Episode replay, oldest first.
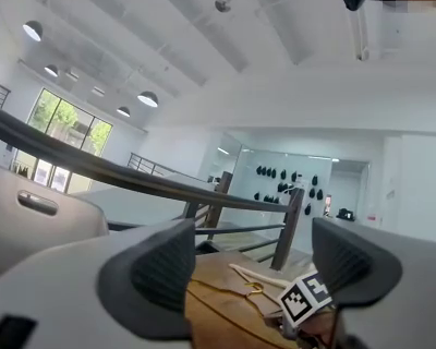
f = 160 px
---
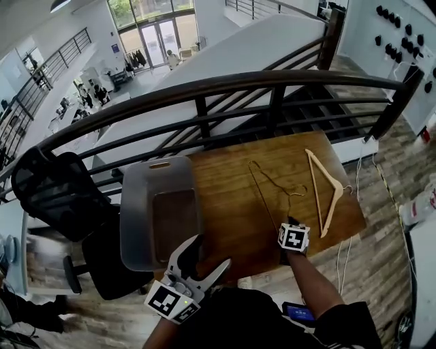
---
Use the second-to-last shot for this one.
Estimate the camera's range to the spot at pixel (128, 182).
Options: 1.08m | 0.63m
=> 0.63m
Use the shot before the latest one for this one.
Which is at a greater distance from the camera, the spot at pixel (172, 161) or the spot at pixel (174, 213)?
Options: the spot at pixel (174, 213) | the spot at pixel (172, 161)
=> the spot at pixel (172, 161)
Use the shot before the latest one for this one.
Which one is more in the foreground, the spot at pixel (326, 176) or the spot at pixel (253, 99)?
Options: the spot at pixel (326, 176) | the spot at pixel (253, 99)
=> the spot at pixel (253, 99)
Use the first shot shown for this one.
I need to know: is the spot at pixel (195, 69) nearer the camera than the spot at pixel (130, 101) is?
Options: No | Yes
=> Yes
